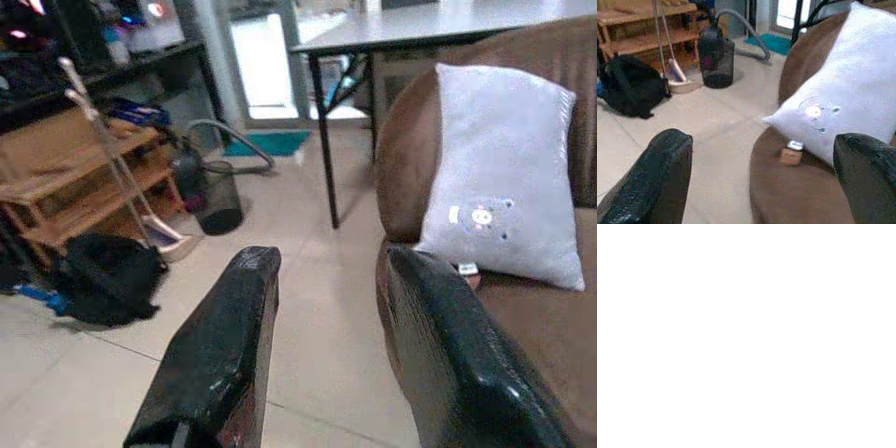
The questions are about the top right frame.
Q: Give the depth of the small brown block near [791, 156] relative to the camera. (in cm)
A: 62.0 centimeters
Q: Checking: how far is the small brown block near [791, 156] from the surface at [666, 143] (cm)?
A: 55.9 centimeters
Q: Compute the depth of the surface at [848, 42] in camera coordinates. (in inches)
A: 25.3 inches
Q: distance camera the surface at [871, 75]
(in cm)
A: 58.5 centimeters
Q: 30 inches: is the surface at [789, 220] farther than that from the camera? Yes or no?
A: no
